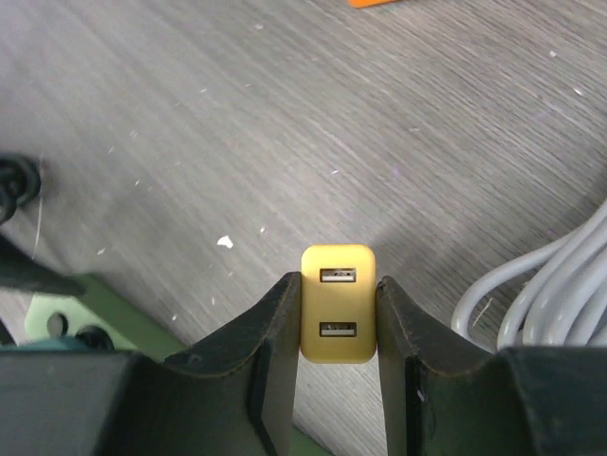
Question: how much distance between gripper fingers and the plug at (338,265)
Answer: 1.5 cm

